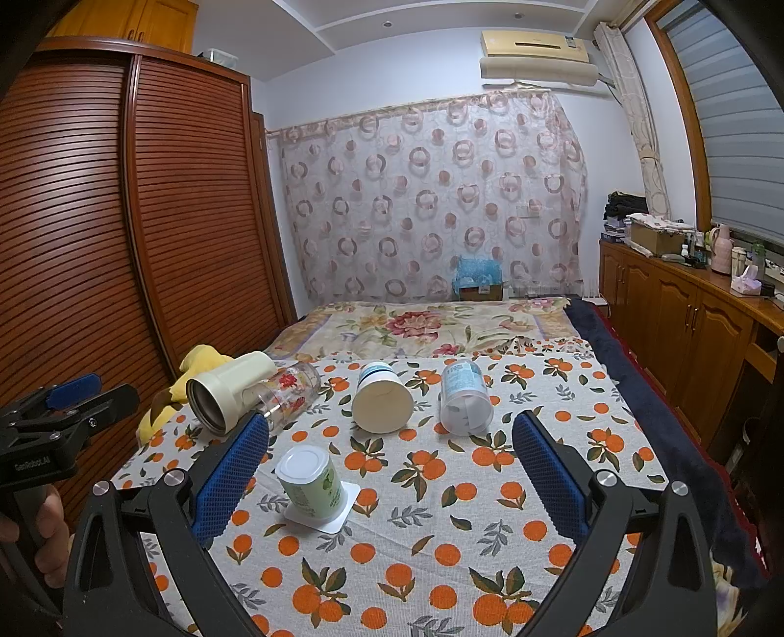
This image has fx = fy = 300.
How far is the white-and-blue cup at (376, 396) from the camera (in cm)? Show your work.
Actual span ≈ 6.8 cm
Opposite edges: (355, 391), (413, 407)
Apparent span = √((413 - 355)² + (407 - 391)²) = 60 px
Depth = focal length · actual span / apparent span = 300 · 6.8 / 60 = 34.0 cm
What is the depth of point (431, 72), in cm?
161.1
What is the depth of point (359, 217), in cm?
218.1
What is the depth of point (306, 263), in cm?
241.6
